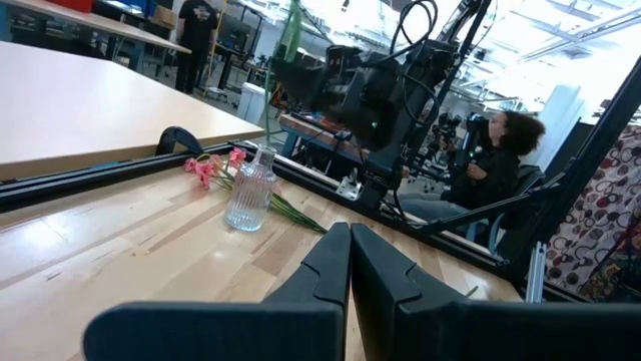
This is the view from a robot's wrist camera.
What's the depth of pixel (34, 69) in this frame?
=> about 78.8 cm
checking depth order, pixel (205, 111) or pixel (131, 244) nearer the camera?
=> pixel (131, 244)
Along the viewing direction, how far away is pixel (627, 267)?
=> about 224.3 cm
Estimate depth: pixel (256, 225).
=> about 49.6 cm
